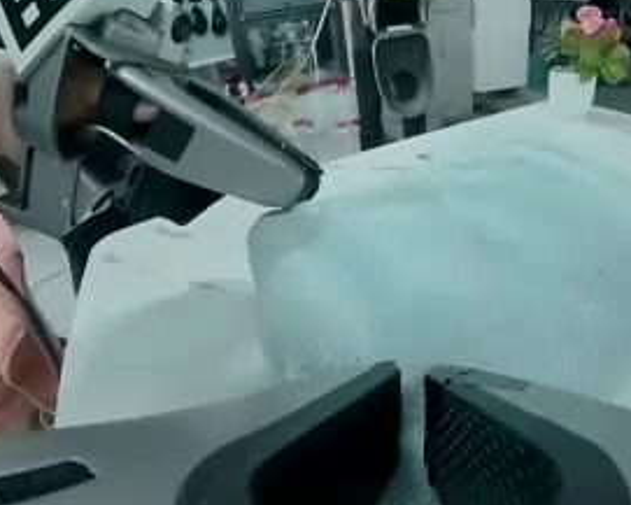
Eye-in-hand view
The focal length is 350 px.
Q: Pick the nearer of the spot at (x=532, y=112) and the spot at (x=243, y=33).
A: Should be the spot at (x=532, y=112).
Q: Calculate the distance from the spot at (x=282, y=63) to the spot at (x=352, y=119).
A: 94 cm or so.
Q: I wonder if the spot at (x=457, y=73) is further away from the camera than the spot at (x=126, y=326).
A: Yep.
